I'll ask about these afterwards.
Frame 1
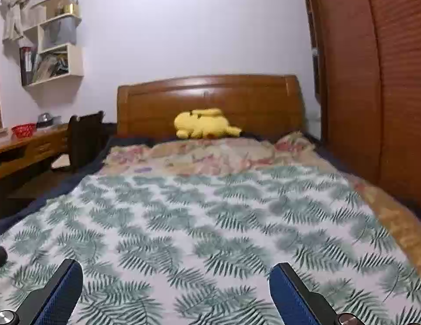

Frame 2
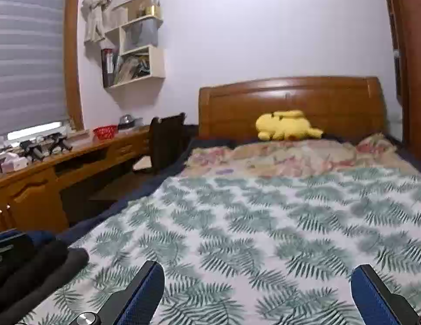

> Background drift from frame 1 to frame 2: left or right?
right
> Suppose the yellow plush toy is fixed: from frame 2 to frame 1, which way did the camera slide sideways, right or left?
right
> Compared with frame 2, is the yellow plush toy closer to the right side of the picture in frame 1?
no
